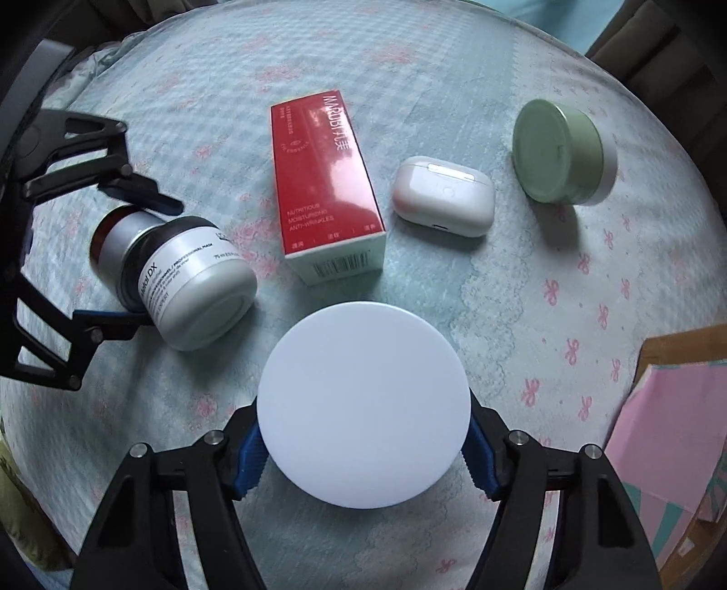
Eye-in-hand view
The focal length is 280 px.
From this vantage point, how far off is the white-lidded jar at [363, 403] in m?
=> 0.082
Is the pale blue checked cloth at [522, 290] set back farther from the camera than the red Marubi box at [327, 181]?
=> Yes
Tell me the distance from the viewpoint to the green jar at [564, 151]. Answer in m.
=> 0.096
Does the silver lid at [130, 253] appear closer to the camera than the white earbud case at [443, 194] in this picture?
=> Yes
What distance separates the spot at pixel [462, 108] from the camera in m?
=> 0.166
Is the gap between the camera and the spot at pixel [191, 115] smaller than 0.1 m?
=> No
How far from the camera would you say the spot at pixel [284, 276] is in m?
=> 0.146
